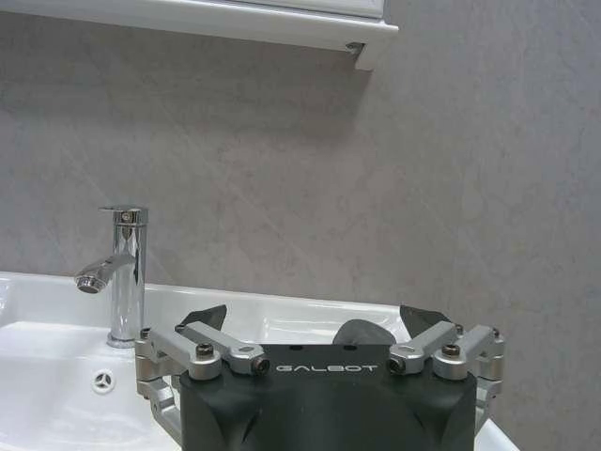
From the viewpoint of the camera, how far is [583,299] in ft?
1.983

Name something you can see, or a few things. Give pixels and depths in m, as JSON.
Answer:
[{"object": "towel", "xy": [362, 334], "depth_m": 0.456}]

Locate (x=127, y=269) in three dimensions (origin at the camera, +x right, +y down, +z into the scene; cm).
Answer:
(-22.5, 5.4, 48.5)

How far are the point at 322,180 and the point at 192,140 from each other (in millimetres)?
210

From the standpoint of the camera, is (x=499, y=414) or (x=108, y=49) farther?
(x=499, y=414)

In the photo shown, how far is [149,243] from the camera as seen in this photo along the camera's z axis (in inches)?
22.43

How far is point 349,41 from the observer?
1.691ft

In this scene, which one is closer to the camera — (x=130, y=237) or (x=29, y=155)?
(x=130, y=237)

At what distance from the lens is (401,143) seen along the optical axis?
577 mm

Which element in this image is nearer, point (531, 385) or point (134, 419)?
point (134, 419)

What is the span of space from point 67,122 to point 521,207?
0.730m

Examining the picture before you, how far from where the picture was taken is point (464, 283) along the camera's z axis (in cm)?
59.6

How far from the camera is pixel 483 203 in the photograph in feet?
1.934

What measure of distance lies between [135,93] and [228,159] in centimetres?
17.3

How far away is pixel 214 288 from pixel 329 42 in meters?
0.407

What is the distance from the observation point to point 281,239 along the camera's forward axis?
57.8 centimetres

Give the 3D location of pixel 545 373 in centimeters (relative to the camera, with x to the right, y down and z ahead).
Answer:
(41.8, 24.4, 60.9)

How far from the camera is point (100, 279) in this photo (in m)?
0.397
